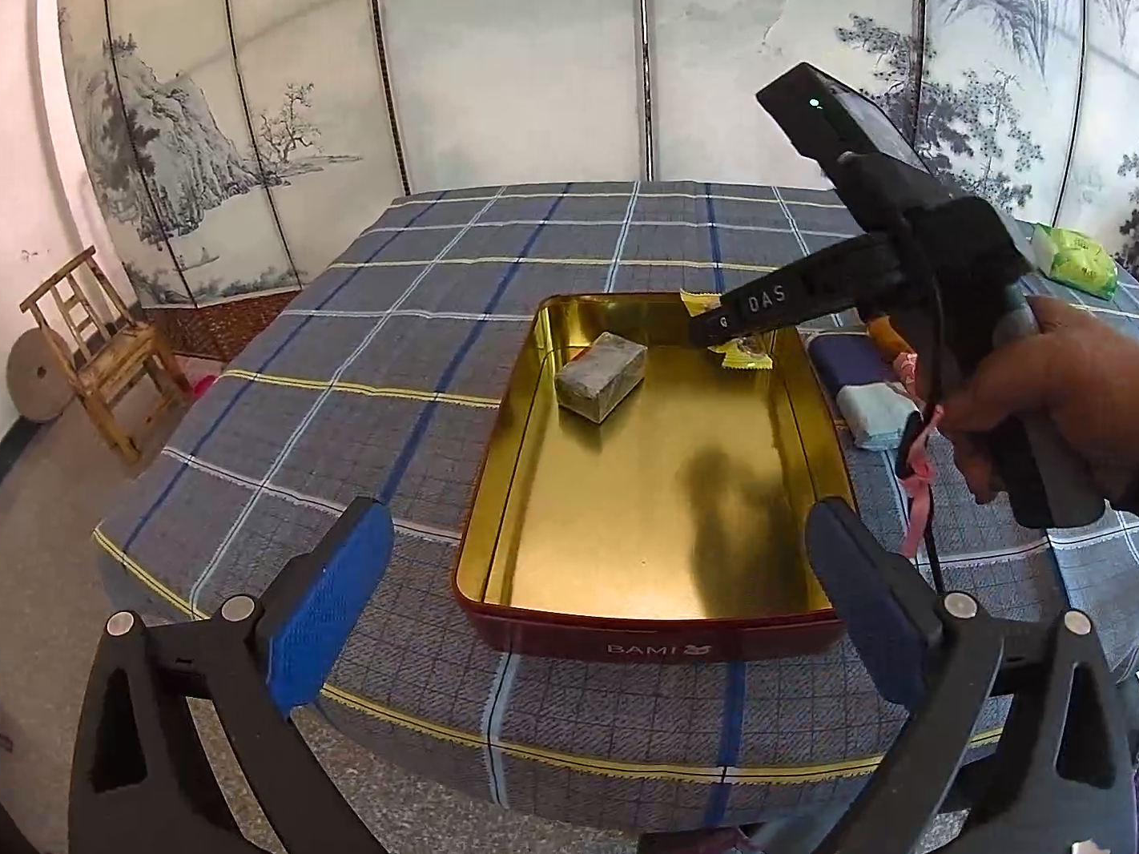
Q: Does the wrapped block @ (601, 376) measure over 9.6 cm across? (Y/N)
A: N
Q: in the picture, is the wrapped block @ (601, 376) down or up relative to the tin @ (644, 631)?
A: Up
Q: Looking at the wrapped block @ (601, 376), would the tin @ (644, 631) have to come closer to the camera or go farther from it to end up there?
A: Farther
